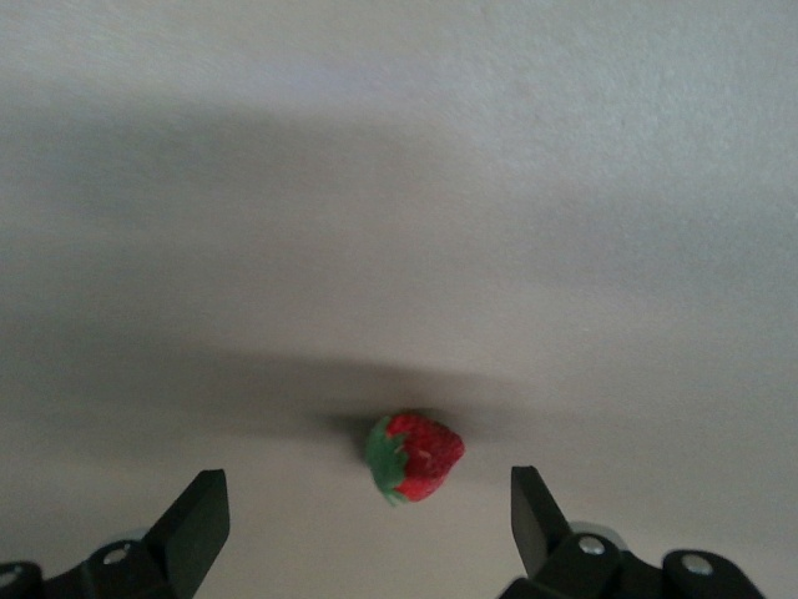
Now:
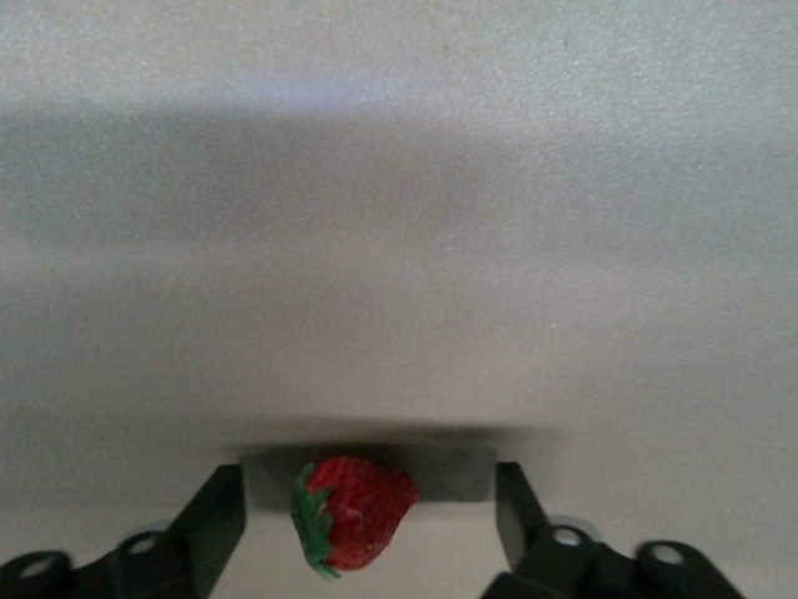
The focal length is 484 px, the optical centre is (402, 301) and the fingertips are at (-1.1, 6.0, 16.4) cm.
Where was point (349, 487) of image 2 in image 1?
[420, 436]
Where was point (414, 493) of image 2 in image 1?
[462, 449]
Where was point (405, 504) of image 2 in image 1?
[457, 456]
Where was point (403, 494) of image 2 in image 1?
[456, 448]
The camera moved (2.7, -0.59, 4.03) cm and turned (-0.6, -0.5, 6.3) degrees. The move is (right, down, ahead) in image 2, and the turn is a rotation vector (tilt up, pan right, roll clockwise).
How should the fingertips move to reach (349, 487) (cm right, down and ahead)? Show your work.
Match in image 1: (420, 436)
Lens distortion: small
With the camera's turn undone = (420, 436) rotated by (0.6, 0.5, -6.3) degrees = (439, 428)
Shift in x = 439 − 349 = 90 px
Pixels from centre = 439 − 402 = 37 px
Depth = (focal length × move right − pixels from centre × move ahead) / shift = (484 × 2.7 − 37 × 4.03) / 90 = (1306.8 − 149.11) / 90 = 1157.69 / 90 = 12.9 cm
Right of the camera = (x − centre x) × depth / focal length = (349 − 402) × 12.9 / 484 = -1.4 cm
Down from the camera = (y − centre y) × depth / focal length = (487 − 301) × 12.9 / 484 = 5.0 cm
From the fingertips = (right, down, depth) − fingertips = (-1.4, 5.0, 12.9) − (-1.1, 6.0, 16.4) = (-0.3, -1.0, -3.5) cm
Between the fingers? maybe
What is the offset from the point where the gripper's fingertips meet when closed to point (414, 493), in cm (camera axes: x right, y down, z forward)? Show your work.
Match in image 1: (462, 449)
Lens distortion: small
With the camera's turn undone = (462, 449) rotated by (0.6, 0.5, -6.3) degrees = (482, 436)
Shift in x = 482 − 414 = 68 px
Pixels from centre = 482 − 402 = 80 px
Depth = (focal length × move right − pixels from centre × move ahead) / shift = (484 × 2.7 − 80 × 4.03) / 68 = (1306.8 − 322.4) / 68 = 984.4 / 68 = 14.5 cm
Right of the camera = (x − centre x) × depth / focal length = (414 − 402) × 14.5 / 484 = 0.4 cm
Down from the camera = (y − centre y) × depth / focal length = (493 − 301) × 14.5 / 484 = 5.8 cm
From the fingertips = (right, down, depth) − fingertips = (0.4, 5.8, 14.5) − (-1.1, 6.0, 16.4) = (1.5, -0.2, -1.9) cm
Between the fingers? yes
